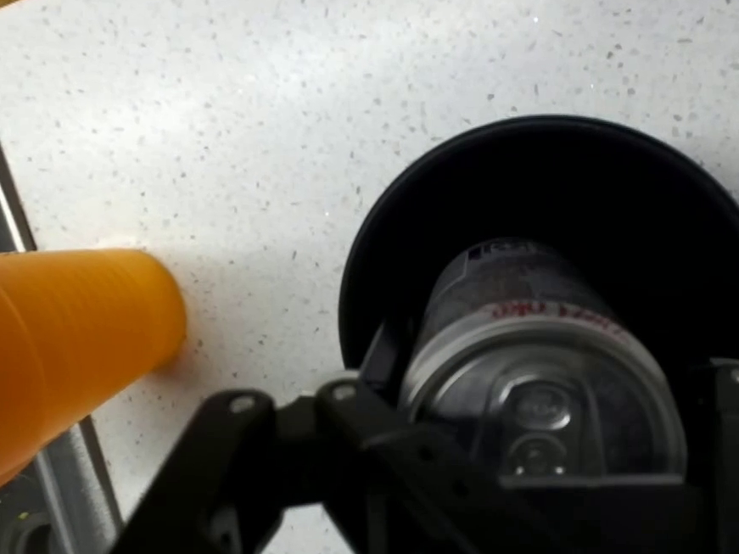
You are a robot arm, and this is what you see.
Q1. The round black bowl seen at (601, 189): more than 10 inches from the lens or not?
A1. no

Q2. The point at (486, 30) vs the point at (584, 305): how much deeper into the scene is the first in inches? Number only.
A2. 4.0

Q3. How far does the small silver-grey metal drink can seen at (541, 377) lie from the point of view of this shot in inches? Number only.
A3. 4.5

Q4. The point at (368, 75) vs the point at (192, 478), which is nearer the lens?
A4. point at (192, 478)

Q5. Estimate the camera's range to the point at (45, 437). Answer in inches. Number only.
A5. 8.0

